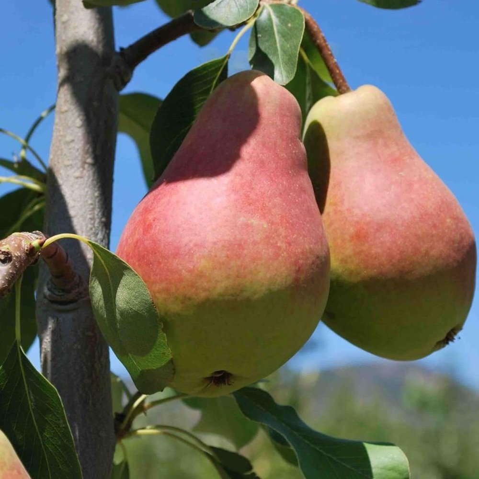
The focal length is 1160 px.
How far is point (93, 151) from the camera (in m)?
0.435
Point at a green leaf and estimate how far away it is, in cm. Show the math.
Location: (130, 321)
Opposite edges: (89, 241), (160, 389)
Size in the image = √((160 - 89)² + (389 - 241)²) = 164 px
Actual size ≈ 4.9 cm
Depth = focal length × actual size / size in the image = 1160 × 4.9 / 164 = 34.7 cm
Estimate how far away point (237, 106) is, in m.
0.396
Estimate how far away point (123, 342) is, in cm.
35.1
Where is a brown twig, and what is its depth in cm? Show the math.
Location: (325, 51)
Opposite edges: (300, 6), (346, 92)
Size in the image = √((346 - 300)² + (92 - 6)²) = 98 px
Actual size ≈ 3.8 cm
Depth = focal length × actual size / size in the image = 1160 × 3.8 / 98 = 45.0 cm
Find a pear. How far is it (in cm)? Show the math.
Location: (234, 241)
Opposite edges: (222, 394), (248, 71)
Size in the image = √((248 - 222)² + (394 - 71)²) = 324 px
Actual size ≈ 9.9 cm
Depth = focal length × actual size / size in the image = 1160 × 9.9 / 324 = 35.4 cm
